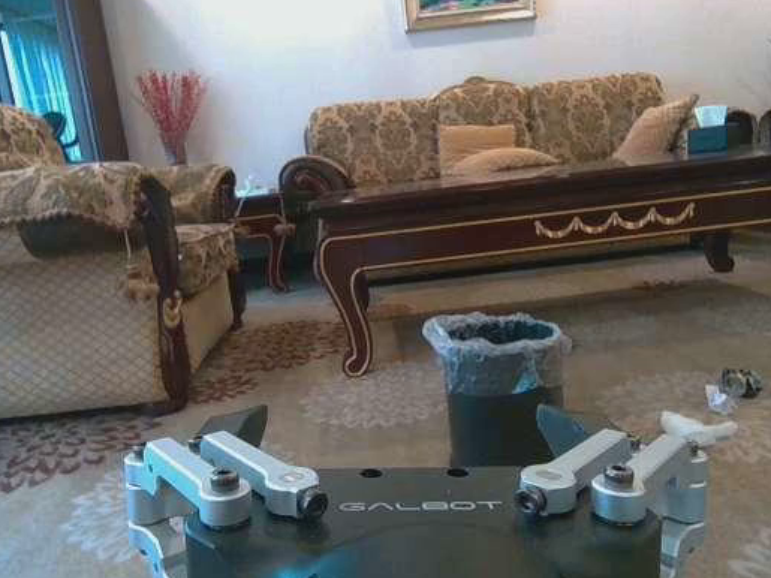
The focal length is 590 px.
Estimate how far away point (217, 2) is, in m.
3.531
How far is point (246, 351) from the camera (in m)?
2.115
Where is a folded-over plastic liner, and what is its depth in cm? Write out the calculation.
Location: (493, 355)
Edge pixels: (440, 354), (563, 354)
Size in the image = 563 - 440 = 123 px
Physical size ≈ 21.3 cm
Depth = focal length · physical size / size in the image = 590 · 21.3 / 123 = 102.2 cm
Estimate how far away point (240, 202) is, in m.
2.925
